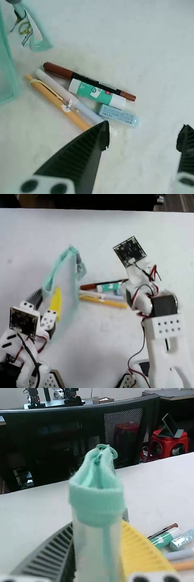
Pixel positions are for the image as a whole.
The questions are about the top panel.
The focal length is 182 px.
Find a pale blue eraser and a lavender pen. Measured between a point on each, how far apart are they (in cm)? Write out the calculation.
Pale blue eraser: at (119, 115), depth ≈ 26.4 cm
Lavender pen: at (74, 105), depth ≈ 25.0 cm
Difference in the image plane ≈ 6.3 cm
Depth difference = 26.4 − 25.0 = 1.4 cm
Distance = √(difference in the image plane² + depth difference²) = √(6.3² + 1.4²) = 6.5 cm
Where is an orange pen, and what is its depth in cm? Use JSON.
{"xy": [54, 99], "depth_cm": 24.5}
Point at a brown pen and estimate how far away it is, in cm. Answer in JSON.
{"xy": [85, 78], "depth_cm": 25.7}
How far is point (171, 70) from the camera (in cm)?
30.7
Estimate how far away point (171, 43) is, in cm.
31.9
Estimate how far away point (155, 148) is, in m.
0.273
